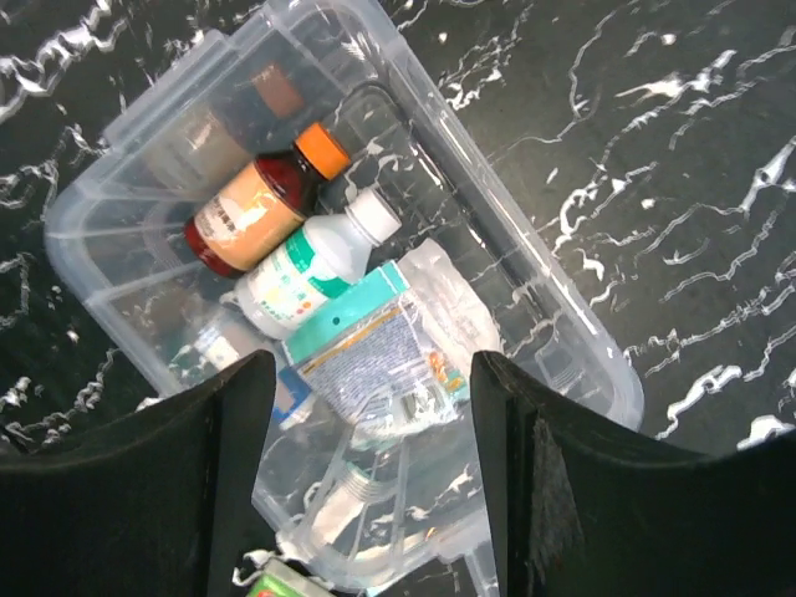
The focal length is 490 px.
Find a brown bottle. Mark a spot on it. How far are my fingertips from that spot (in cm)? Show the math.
Where the fingertips would meet: pixel (372, 358), depth ≈ 14.9 cm
Brown bottle: pixel (269, 199), depth ≈ 26.3 cm
Forward = object depth − fingertip depth = 26.3 − 14.9 = 11.4 cm
Right of the fingertips ≈ -6.2 cm
Down from the fingertips ≈ -7.3 cm
Straight-line distance = √(forward² + right² + down²) = √(11.4² + (-6.2)² + (-7.3)²) = 14.9 cm
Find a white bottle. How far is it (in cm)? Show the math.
Position in the image: (325, 255)
Edge pixels: (251, 322), (386, 203)
Size in pixels = √((386 − 251)² + (322 − 203)²) = 180 px
True size ≈ 10.1 cm
Distance from the camera = focal length × true size ÷ size in pixels = 490 × 10.1 ÷ 180 = 27.5 cm
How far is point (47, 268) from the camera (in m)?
0.331
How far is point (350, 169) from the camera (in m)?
0.301
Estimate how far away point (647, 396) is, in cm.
31.5
